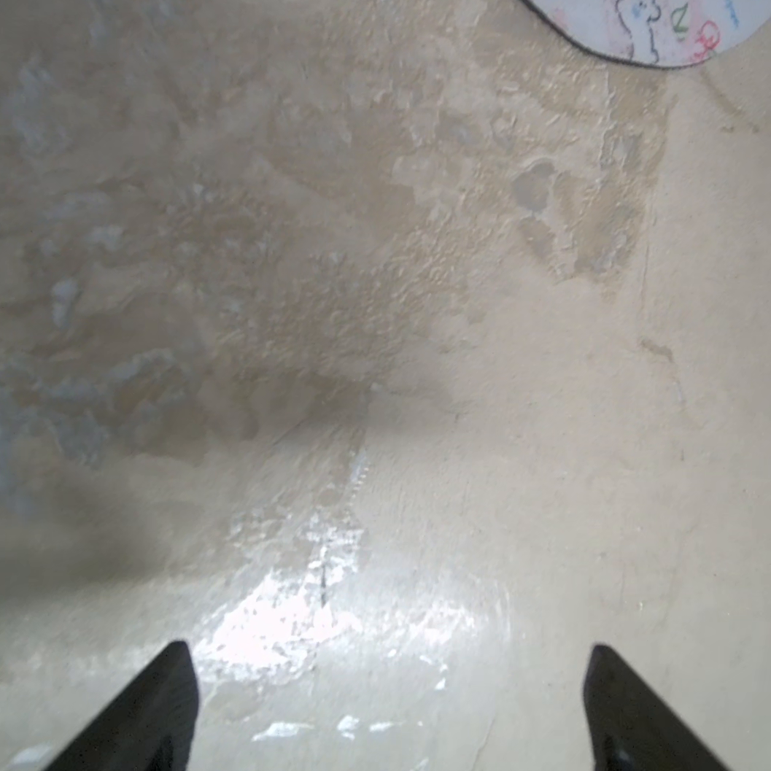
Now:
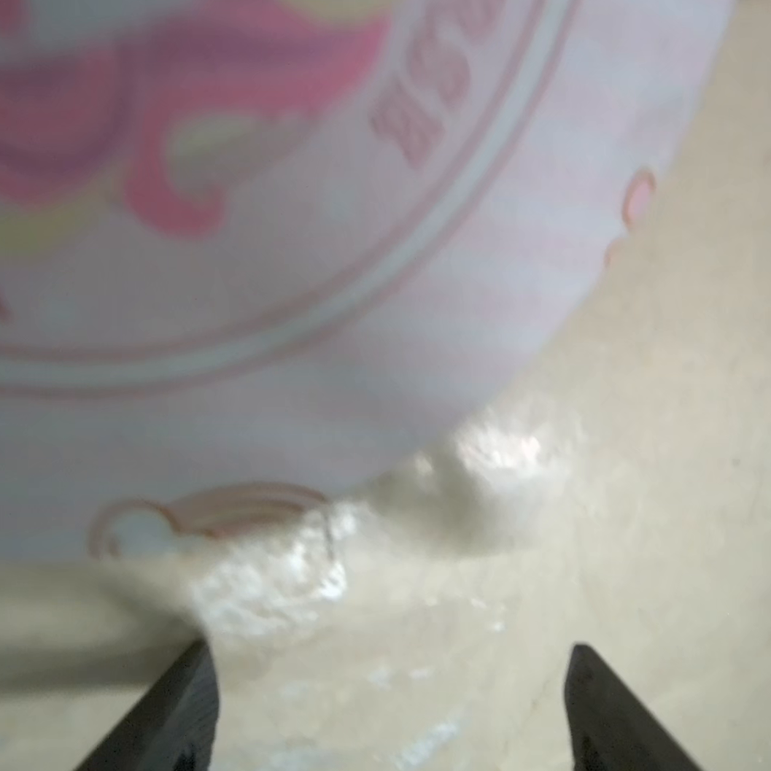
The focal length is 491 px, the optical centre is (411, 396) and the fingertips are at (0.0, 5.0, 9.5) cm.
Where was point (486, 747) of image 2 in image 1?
out of view
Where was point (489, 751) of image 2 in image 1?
out of view
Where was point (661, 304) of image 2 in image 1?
[539, 435]
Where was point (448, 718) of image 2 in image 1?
out of view
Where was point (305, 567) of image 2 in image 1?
[303, 608]
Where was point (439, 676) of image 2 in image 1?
[393, 732]
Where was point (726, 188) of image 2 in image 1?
[569, 371]
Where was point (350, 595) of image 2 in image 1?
[329, 641]
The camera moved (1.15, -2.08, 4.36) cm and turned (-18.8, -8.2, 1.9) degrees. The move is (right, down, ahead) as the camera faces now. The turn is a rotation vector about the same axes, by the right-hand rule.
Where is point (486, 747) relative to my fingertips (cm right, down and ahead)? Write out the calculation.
In image 1: out of view, so can't triangulate
Depth ≈ 12.9 cm
Right of the camera ≈ 2.0 cm
Down from the camera ≈ 8.7 cm
Offset = (right, down, depth) − fingertips = (2.0, 8.7, 12.9) − (0.0, 5.0, 9.5) = (2.0, 3.7, 3.4) cm
Between the fingers? no
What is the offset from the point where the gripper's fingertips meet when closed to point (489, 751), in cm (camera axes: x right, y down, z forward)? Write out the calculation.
In image 1: out of view, so can't triangulate
Depth ≈ 13.0 cm
Right of the camera ≈ 2.1 cm
Down from the camera ≈ 8.8 cm
Offset = (right, down, depth) − fingertips = (2.1, 8.8, 13.0) − (0.0, 5.0, 9.5) = (2.1, 3.8, 3.5) cm
Between the fingers? no
